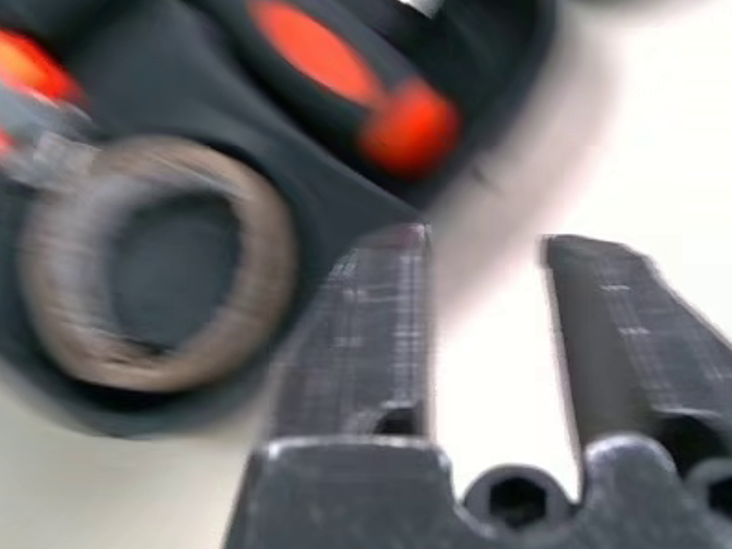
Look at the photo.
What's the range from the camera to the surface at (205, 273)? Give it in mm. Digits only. 172
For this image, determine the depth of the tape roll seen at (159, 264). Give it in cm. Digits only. 17.2
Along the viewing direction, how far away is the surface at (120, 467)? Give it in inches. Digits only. 7.0
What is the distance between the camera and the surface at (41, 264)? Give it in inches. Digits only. 6.6
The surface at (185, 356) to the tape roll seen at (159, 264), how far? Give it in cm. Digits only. 2.4
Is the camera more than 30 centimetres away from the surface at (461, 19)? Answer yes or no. no
